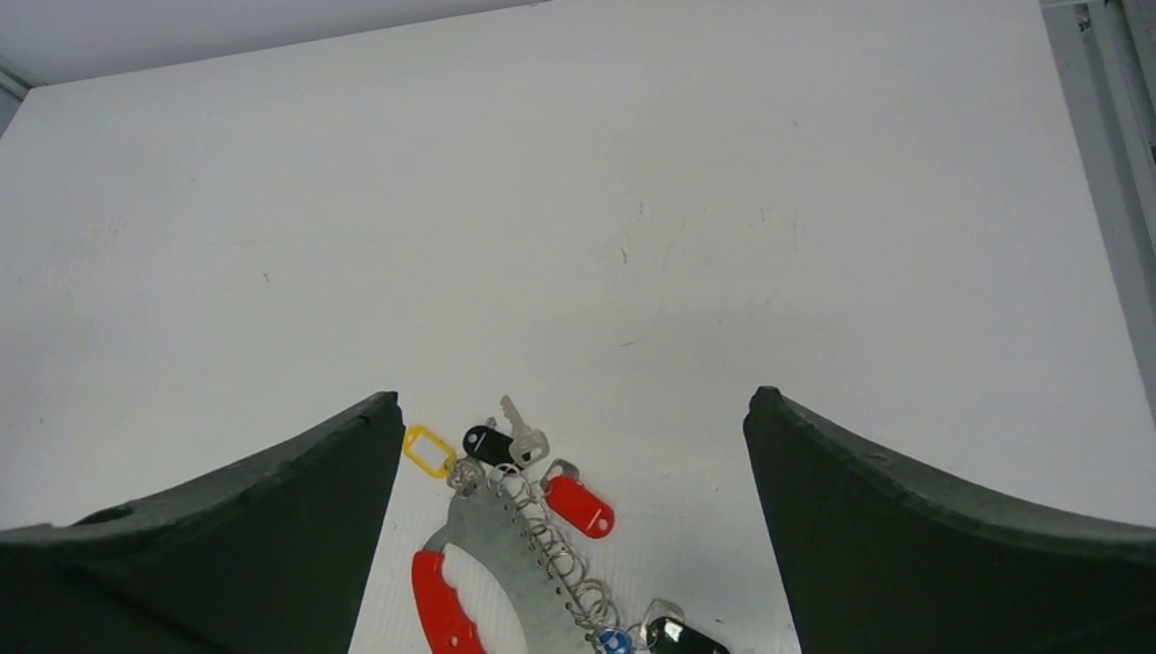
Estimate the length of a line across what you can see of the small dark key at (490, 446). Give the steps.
Actual span ≈ 3.7 cm
Endpoints: (465, 434), (512, 456)
Span in the image = √((512 − 465)² + (456 − 434)²) = 52 px
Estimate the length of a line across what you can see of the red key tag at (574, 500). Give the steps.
Actual span ≈ 5.6 cm
Endpoints: (548, 470), (605, 536)
Span in the image = √((605 − 548)² + (536 − 470)²) = 87 px
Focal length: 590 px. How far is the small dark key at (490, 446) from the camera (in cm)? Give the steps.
Depth = focal length × actual span ÷ span in the image = 590 × 3.7 ÷ 52 = 42.0 cm
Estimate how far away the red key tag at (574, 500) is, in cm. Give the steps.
Depth = focal length × actual span ÷ span in the image = 590 × 5.6 ÷ 87 = 38.0 cm
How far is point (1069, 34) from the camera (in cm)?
41.0
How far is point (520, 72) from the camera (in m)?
0.54
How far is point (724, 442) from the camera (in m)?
0.36
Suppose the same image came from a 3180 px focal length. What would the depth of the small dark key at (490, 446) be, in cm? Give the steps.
Depth = focal length × actual span ÷ span in the image = 3180 × 3.7 ÷ 52 = 226.3 cm
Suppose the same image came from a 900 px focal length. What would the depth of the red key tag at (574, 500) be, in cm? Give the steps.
Depth = focal length × actual span ÷ span in the image = 900 × 5.6 ÷ 87 = 57.9 cm
